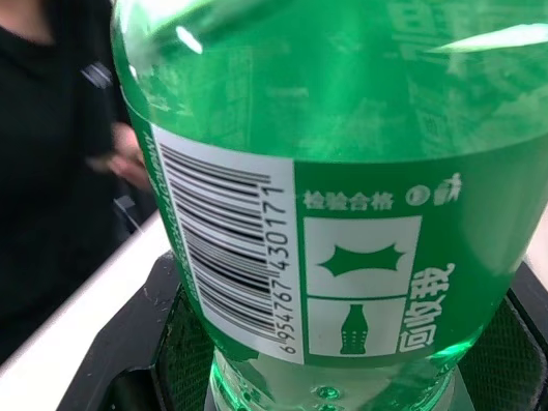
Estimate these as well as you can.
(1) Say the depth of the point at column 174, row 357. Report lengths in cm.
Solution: 6.4 centimeters
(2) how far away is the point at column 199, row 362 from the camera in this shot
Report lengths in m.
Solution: 0.074 meters
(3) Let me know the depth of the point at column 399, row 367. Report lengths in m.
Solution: 0.061 meters
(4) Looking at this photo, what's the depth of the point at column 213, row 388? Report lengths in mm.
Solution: 83 millimeters
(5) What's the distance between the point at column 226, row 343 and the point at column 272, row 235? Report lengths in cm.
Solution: 2.4 centimeters
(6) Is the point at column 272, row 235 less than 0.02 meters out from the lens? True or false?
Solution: False
